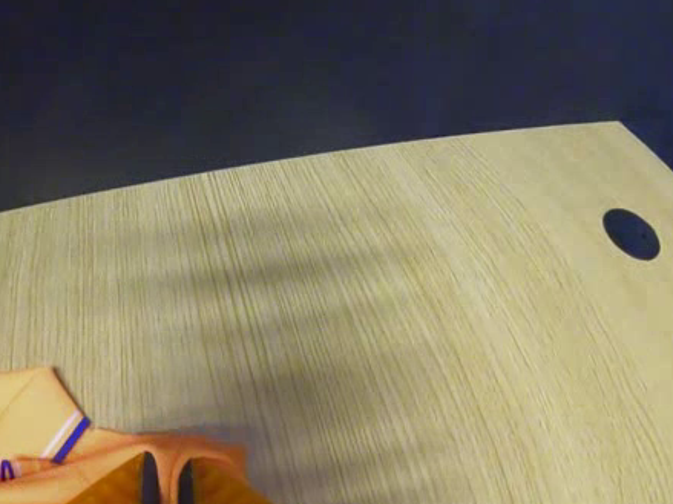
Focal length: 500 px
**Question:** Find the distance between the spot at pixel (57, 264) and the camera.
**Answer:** About 0.26 metres.

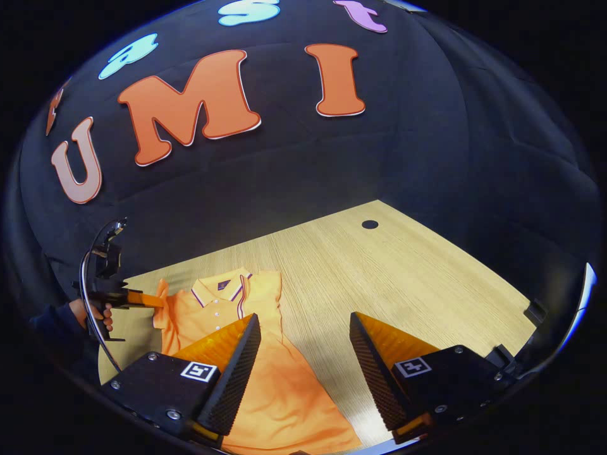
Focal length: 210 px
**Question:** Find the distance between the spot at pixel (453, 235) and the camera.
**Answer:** About 0.73 metres.

